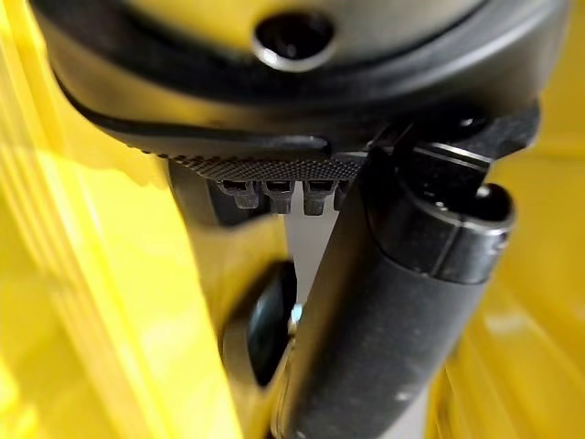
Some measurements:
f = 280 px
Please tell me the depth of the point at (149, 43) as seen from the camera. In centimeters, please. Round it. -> 4 centimeters
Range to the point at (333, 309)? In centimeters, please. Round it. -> 7 centimeters
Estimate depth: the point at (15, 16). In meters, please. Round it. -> 0.15 meters
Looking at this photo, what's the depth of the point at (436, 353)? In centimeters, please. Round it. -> 6 centimeters
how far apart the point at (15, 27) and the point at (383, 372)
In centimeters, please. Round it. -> 25 centimeters
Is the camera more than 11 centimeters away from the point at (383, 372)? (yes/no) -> no
